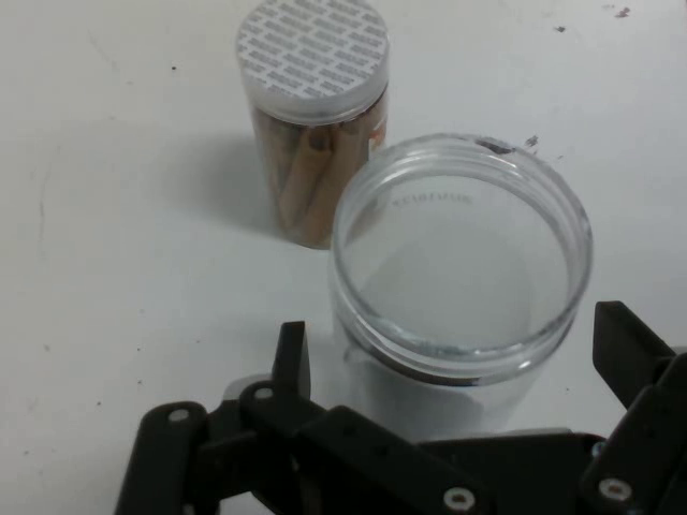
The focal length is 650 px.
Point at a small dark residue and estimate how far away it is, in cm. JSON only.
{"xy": [501, 152], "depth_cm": 16.2}
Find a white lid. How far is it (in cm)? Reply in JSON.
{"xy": [313, 56], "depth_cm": 26.6}
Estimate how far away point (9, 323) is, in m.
0.342
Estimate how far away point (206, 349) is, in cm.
33.2
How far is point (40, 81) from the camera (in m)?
0.426
